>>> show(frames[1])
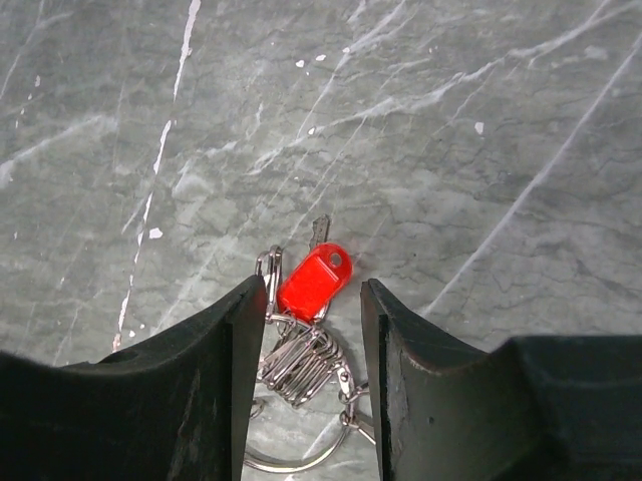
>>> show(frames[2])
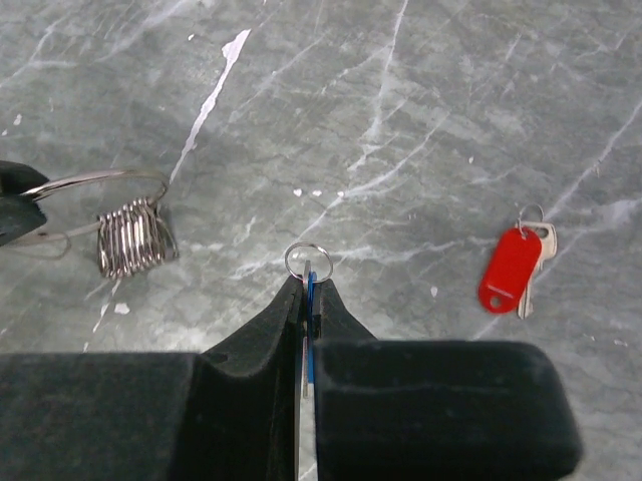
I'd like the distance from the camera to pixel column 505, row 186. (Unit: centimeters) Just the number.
21.6
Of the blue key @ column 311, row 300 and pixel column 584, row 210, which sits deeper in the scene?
pixel column 584, row 210
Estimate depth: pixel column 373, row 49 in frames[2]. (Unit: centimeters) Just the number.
22.1
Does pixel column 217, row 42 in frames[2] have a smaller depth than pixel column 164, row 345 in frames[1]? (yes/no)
no
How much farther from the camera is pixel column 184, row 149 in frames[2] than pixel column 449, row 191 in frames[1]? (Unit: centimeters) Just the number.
4.6
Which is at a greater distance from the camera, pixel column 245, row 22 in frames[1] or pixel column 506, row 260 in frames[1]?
pixel column 245, row 22 in frames[1]
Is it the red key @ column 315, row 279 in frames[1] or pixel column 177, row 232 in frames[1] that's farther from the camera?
pixel column 177, row 232 in frames[1]
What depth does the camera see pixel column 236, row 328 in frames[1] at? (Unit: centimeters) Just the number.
9.9
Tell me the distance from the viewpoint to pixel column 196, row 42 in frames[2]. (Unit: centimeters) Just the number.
22.7
